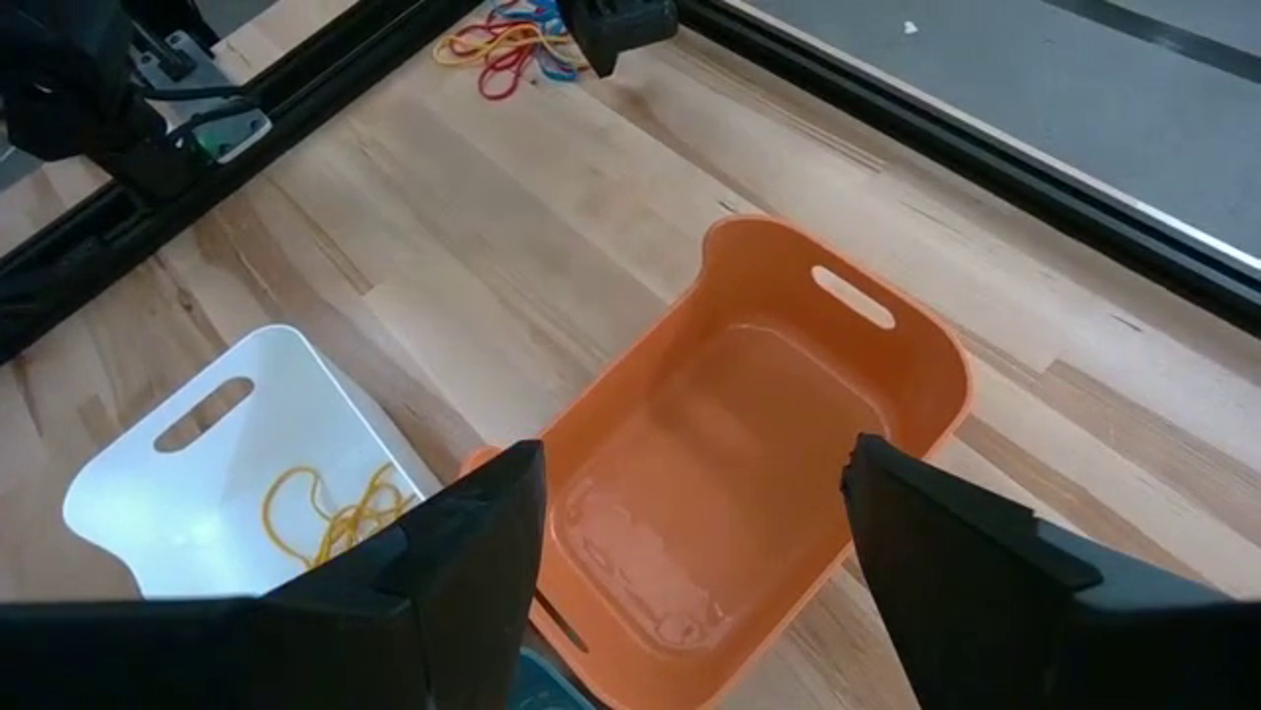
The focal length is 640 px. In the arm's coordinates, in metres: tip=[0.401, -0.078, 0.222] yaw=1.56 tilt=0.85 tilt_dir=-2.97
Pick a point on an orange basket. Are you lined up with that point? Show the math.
Orange basket: at (698, 446)
Going straight down, the gripper lands at: (762, 604)
Gap right in the picture ≈ -0.028 m
Gap up in the picture ≈ 0.082 m
Picture right, in the arm's axes = (cos(yaw), sin(yaw)) = (cos(1.56), sin(1.56)) = (0.011, 1.000)
Picture up, in the arm's axes = (-sin(yaw), cos(yaw)) = (-1.000, 0.011)
Move = gap right × picture right + gap up × picture up = -0.028 × (0.011, 1.000) + 0.082 × (-1.000, 0.011) = (-0.082, -0.027) m
Goal = tip + move = (0.401, -0.078) + (-0.082, -0.027) = (0.319, -0.105) m
Length of the move = √((-0.082)² + (-0.027)²) = 0.086 m
Lined up (within 0.02 m)? 0.086 ≥ 0.02, so no
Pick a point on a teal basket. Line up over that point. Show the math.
Teal basket: at (536, 673)
Going straight down, the gripper lands at: (762, 604)
Gap right in the picture ≈ -0.094 m
Gap up in the picture ≈ -0.030 m
Picture right, in the arm's axes = (cos(yaw), sin(yaw)) = (cos(1.56), sin(1.56)) = (0.011, 1.000)
Picture up, in the arm's axes = (-sin(yaw), cos(yaw)) = (-1.000, 0.011)
Move = gap right × picture right + gap up × picture up = -0.094 × (0.011, 1.000) + (-0.030) × (-1.000, 0.011) = (0.029, -0.094) m
Goal = tip + move = (0.401, -0.078) + (0.029, -0.094) = (0.430, -0.172) m
Length of the move = √(0.029² + (-0.094)²) = 0.098 m
Lined up to begin with (within 0.02 m)? 0.098 ≥ 0.02, so no
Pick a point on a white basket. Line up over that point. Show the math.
White basket: at (164, 505)
Going straight down, the gripper lands at: (762, 604)
Gap right in the picture ≈ -0.318 m
Gap up in the picture ≈ 0.052 m
Picture right, in the arm's axes = (cos(yaw), sin(yaw)) = (cos(1.56), sin(1.56)) = (0.011, 1.000)
Picture up, in the arm's axes = (-sin(yaw), cos(yaw)) = (-1.000, 0.011)
Move = gap right × picture right + gap up × picture up = -0.318 × (0.011, 1.000) + 0.052 × (-1.000, 0.011) = (-0.055, -0.317) m
Goal = tip + move = (0.401, -0.078) + (-0.055, -0.317) = (0.346, -0.395) m
Length of the move = √((-0.055)² + (-0.317)²) = 0.322 m
Lined up to begin with (within 0.02 m)? 0.322 ≥ 0.02, so no
